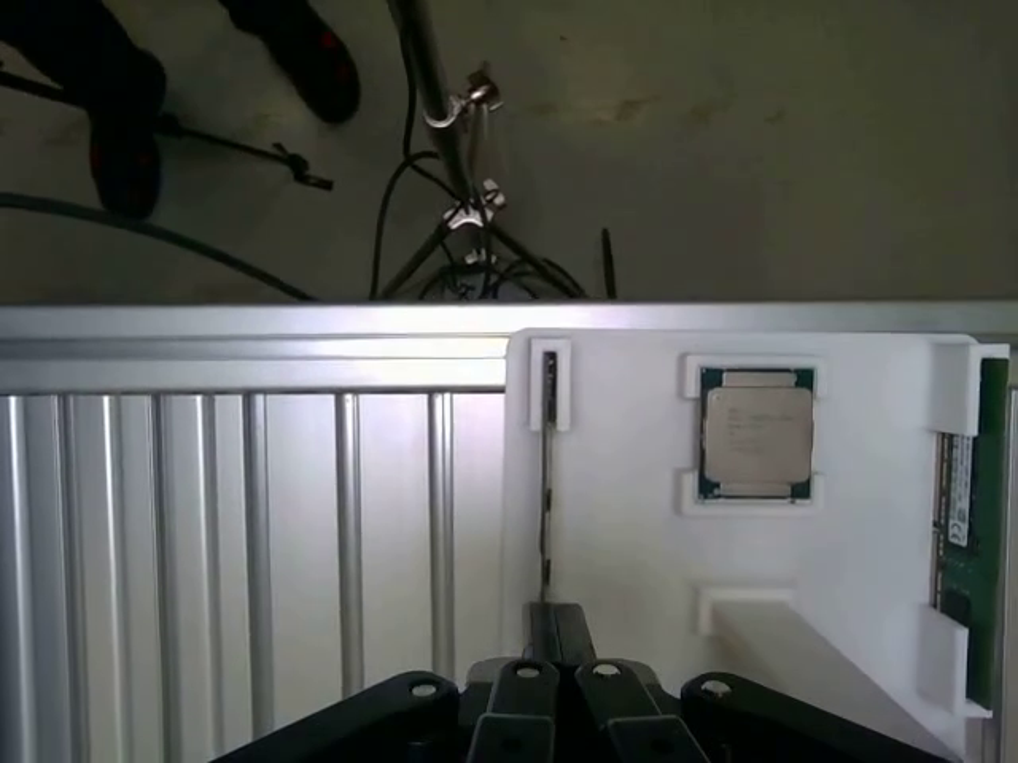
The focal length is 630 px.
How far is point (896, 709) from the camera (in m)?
0.169
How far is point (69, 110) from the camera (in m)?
1.114
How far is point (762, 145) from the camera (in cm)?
111.2
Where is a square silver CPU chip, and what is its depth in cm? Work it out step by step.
Location: (754, 409)
Endpoints: (755, 498), (758, 369)
Size in the image = √((758 - 755)² + (498 - 369)²) = 129 px
Real size ≈ 5.1 cm
Distance = focal length · real size / size in the image = 630 · 5.1 / 129 = 24.9 cm
